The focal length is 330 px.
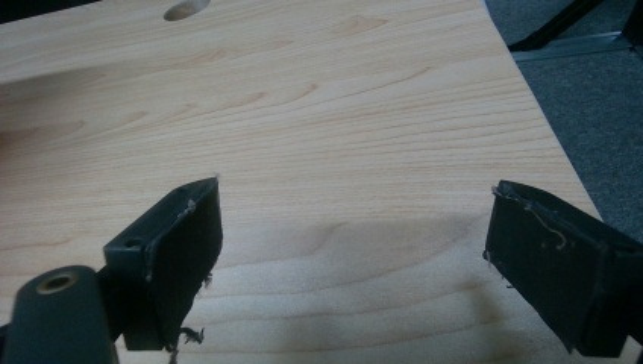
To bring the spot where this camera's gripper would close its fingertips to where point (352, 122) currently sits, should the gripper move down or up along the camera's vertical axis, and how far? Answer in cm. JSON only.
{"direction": "up", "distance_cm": 3.8}

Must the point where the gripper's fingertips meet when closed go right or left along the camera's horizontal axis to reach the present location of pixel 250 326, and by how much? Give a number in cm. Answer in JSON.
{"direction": "left", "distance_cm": 3.4}

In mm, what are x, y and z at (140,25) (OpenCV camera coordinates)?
(-181, -157, 328)

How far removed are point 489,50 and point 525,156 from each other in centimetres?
8.1

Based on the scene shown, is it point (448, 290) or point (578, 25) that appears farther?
point (578, 25)

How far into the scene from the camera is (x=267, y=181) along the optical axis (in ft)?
0.523

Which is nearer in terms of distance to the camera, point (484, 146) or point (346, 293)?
point (346, 293)

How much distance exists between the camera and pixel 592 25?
1.131 m

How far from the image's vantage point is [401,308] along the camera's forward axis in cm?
11.0

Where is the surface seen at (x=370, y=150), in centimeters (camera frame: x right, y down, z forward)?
(2.4, -1.5, 15.7)

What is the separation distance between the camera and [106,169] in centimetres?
19.2

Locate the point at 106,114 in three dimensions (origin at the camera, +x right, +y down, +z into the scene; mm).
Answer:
(-152, -48, 232)

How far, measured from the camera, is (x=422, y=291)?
0.112 meters

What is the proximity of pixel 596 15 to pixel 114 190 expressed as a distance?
1567 mm

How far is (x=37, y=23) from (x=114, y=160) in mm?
362

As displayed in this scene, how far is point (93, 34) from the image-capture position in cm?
34.0

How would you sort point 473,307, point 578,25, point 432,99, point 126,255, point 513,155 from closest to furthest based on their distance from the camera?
1. point 126,255
2. point 473,307
3. point 513,155
4. point 432,99
5. point 578,25

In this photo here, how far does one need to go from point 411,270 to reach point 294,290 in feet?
0.142

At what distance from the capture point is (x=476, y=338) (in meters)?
0.100

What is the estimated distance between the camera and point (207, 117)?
203mm

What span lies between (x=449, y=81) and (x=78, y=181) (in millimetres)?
219

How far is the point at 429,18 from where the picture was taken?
0.720 feet

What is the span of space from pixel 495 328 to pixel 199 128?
177 mm

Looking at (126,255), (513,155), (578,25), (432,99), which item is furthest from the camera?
(578,25)

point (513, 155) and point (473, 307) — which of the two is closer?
point (473, 307)

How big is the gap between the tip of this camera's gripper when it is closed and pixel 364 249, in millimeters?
25

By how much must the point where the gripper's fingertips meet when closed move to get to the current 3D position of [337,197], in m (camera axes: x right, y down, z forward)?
(-0.002, 0.001, 0.032)
